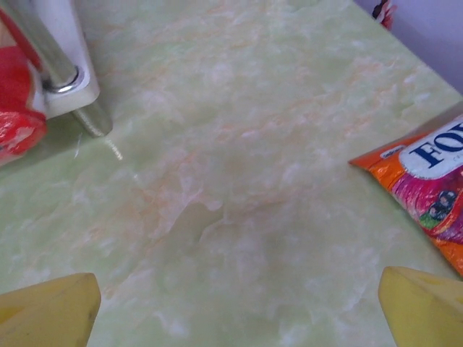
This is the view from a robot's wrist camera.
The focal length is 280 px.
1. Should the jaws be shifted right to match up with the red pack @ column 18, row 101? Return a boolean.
False
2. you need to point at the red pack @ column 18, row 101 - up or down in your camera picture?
Up
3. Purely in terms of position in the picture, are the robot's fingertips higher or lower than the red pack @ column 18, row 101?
Lower
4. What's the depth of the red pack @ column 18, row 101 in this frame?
181 millimetres
